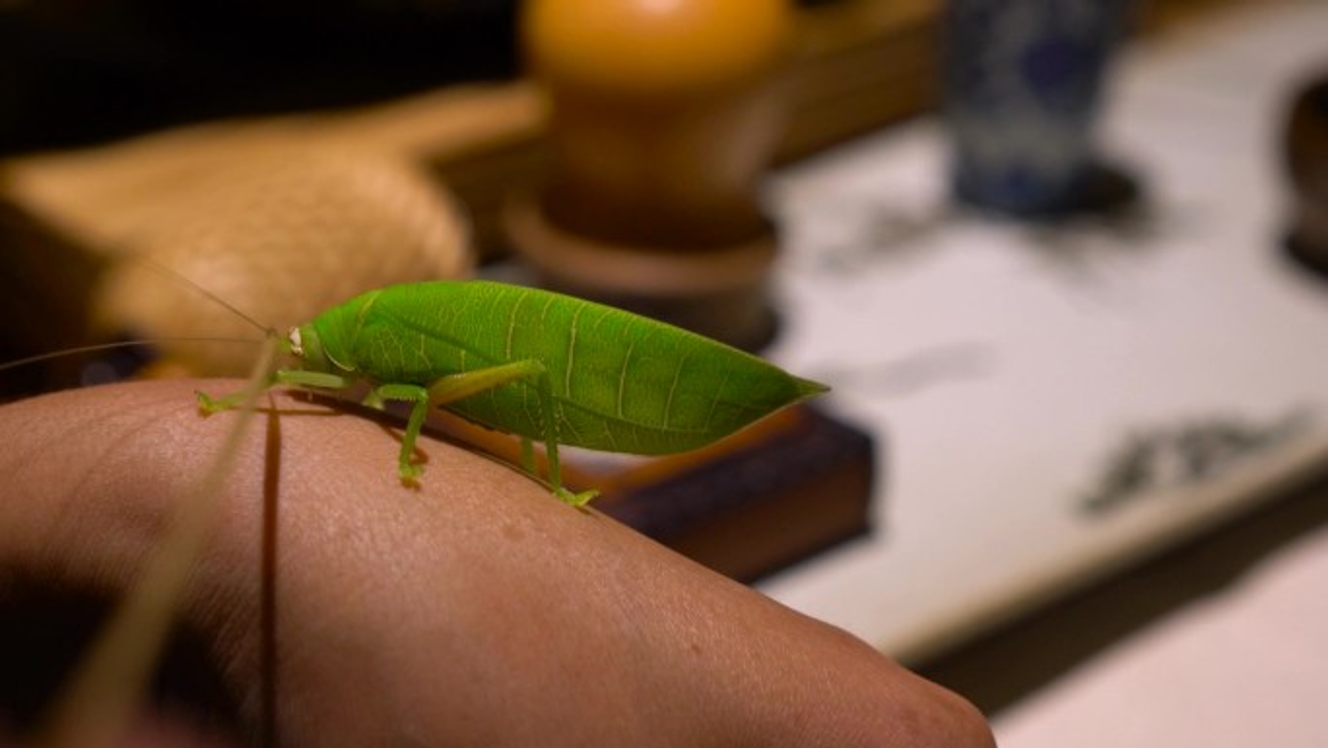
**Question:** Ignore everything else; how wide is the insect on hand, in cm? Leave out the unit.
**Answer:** 1.7

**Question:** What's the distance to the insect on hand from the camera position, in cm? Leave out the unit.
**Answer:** 22.4

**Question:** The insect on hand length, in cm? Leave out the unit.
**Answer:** 6.2

